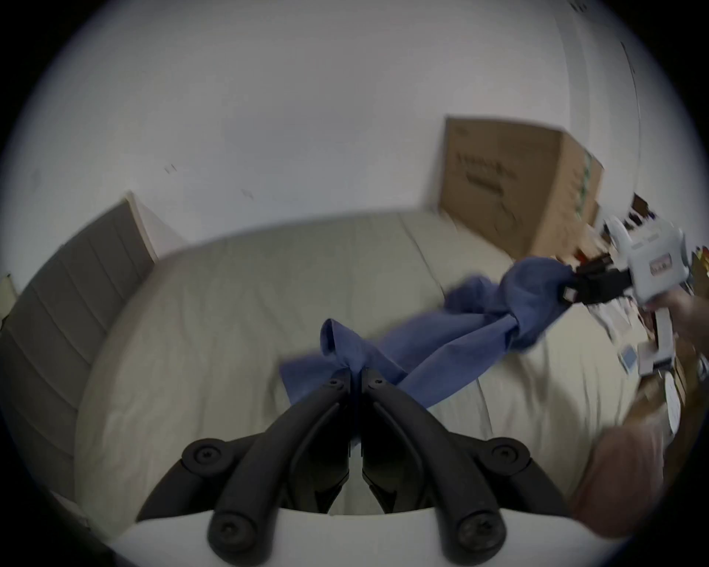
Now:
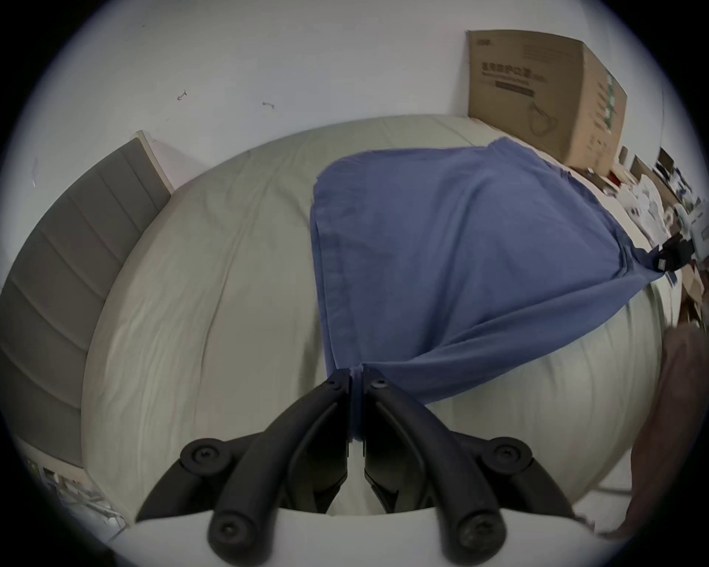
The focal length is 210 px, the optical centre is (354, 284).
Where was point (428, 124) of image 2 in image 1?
[392, 230]
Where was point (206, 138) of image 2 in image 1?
[189, 215]
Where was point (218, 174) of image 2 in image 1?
[195, 262]
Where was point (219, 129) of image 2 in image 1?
[201, 209]
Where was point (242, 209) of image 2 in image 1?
[211, 336]
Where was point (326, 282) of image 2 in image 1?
hidden
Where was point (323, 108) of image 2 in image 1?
[297, 201]
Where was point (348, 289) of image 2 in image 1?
hidden
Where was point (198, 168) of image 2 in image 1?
[180, 242]
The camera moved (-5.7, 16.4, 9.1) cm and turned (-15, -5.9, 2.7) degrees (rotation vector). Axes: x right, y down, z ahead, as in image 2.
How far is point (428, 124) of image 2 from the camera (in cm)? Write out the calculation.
Same point in image 1: (392, 230)
Lens distortion: too large to triangulate
Estimated depth ≈ 56.4 cm
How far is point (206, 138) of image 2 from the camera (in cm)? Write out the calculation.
Same point in image 1: (189, 215)
Lens distortion: too large to triangulate
Estimated depth ≈ 60.7 cm
